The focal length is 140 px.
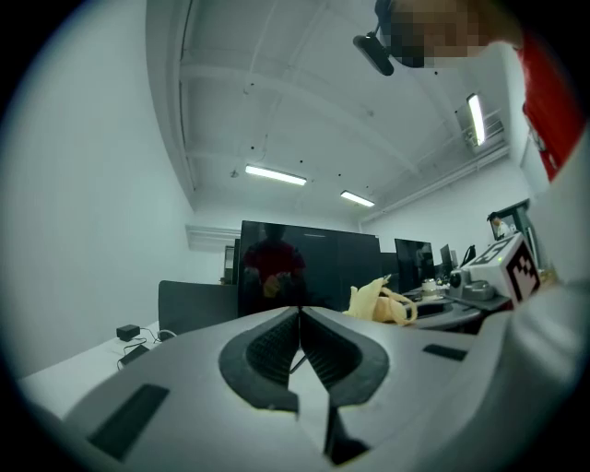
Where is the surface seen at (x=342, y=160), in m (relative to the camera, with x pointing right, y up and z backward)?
(1.050, 1.708, -2.853)

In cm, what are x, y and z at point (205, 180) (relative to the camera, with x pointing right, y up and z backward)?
(-233.2, 143.4, -306.7)

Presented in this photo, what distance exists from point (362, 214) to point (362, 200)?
1.632 m

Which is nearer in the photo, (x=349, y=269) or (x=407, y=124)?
(x=349, y=269)

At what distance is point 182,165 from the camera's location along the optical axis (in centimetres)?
223.8

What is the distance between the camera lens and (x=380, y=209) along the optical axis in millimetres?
3977

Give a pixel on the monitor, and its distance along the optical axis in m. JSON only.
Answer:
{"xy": [309, 268], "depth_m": 0.487}

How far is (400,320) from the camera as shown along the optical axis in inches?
3.68

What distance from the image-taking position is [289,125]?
2.094 metres

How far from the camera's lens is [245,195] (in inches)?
144.05

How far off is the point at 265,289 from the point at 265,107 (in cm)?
264.4

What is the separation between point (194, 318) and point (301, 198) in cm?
390.6

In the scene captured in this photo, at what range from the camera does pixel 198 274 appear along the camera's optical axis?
291.6 cm

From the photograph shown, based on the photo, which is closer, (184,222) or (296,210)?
(184,222)

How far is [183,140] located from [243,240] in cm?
300.4

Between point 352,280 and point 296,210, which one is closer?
point 352,280

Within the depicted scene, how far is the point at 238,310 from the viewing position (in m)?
0.376

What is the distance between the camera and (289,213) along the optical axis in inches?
160.33
